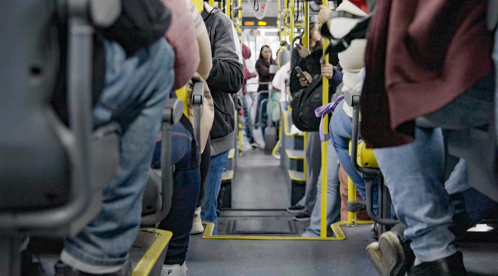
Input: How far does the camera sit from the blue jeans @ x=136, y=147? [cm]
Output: Maybe 280.0 centimeters.
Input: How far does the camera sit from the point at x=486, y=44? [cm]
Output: Maybe 262.7 centimeters.
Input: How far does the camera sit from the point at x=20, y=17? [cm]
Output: Maybe 251.0 centimeters.
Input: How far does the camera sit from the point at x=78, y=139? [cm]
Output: Maybe 253.4 centimeters.
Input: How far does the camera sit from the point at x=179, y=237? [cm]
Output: Maybe 348.3 centimeters.
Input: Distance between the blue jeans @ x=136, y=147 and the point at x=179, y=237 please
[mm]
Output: About 828 millimeters, straight-line.
